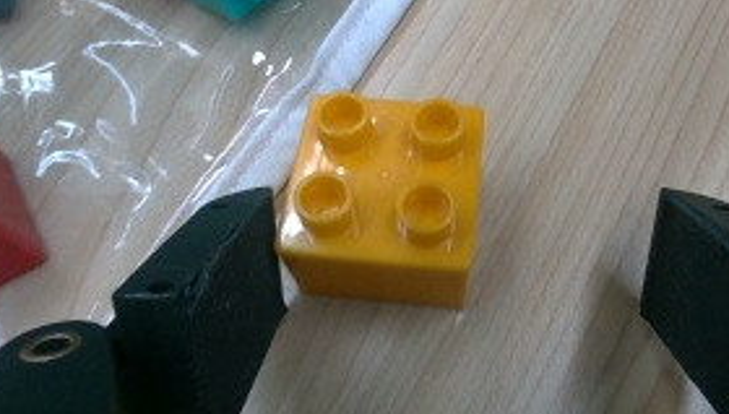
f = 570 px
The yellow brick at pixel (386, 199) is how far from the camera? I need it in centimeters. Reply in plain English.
The yellow brick at pixel (386, 199) sits 9.3 cm from the camera.
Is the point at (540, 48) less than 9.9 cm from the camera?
no
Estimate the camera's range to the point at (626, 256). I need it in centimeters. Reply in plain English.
Seen from the camera, the point at (626, 256) lies at a depth of 10.3 cm.
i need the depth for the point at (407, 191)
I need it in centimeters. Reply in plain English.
The point at (407, 191) sits 9.0 cm from the camera.
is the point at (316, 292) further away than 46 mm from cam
yes
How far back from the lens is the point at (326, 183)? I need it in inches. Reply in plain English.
The depth of the point at (326, 183) is 3.7 in.
